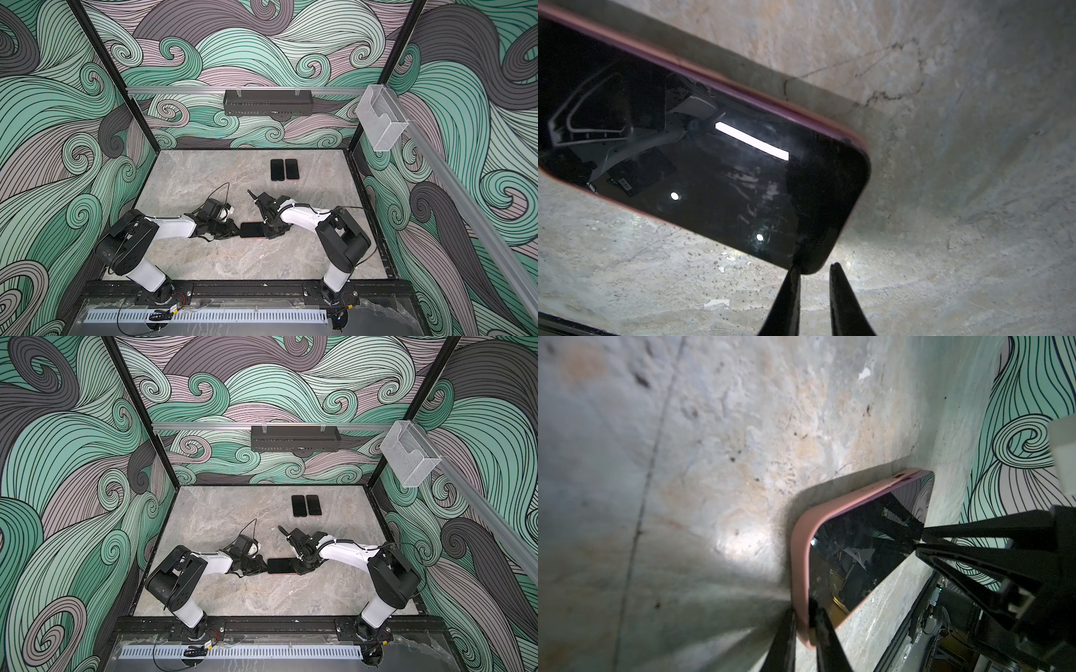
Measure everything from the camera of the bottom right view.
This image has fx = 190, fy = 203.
Work out how far the gripper fingertips are from the soft pink phone case located at <801, 539>. [centimeters] No need to be exact.

around 4cm

